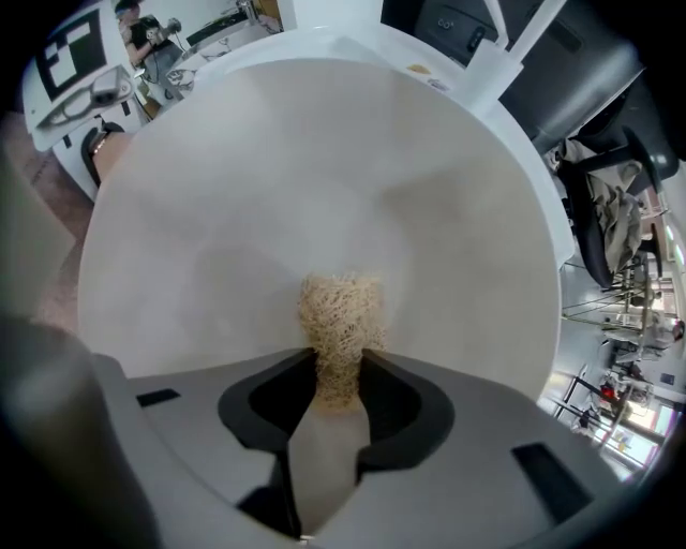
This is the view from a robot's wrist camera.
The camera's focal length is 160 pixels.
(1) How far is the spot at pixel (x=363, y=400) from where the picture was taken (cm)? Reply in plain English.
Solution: About 9 cm from the camera.
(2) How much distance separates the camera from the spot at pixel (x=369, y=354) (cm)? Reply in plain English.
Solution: Maybe 9 cm.
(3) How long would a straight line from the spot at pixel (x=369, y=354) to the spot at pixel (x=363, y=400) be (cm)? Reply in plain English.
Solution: ~4 cm
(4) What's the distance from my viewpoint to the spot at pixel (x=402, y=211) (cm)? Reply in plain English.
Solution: I'd estimate 13 cm.
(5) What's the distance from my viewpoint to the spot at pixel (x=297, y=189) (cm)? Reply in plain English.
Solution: I'd estimate 13 cm.
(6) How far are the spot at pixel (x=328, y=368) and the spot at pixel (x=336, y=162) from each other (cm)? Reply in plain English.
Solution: Looks like 16 cm.
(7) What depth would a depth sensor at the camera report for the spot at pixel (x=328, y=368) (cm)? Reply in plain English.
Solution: That's 9 cm.
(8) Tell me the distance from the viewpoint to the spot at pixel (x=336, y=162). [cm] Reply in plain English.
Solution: Roughly 13 cm.
